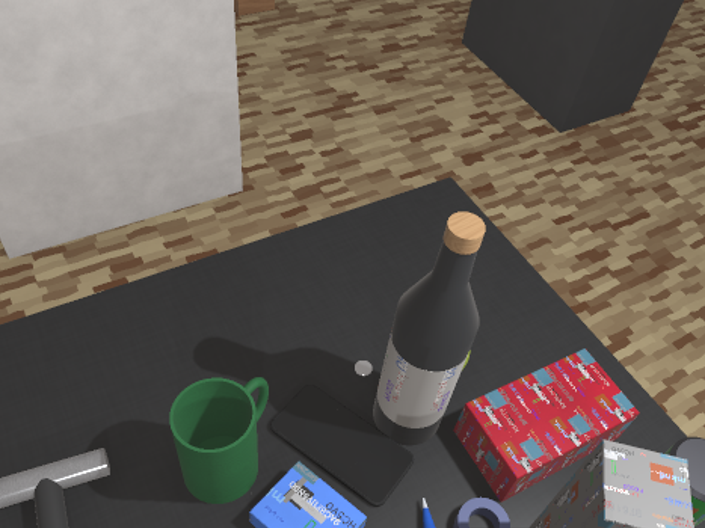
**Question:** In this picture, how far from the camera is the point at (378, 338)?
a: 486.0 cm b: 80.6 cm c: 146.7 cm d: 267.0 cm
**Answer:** b

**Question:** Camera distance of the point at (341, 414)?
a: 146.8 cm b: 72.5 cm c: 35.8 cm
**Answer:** b

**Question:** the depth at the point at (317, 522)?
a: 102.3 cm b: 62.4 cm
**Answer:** b

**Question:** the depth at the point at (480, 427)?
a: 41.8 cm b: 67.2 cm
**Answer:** b

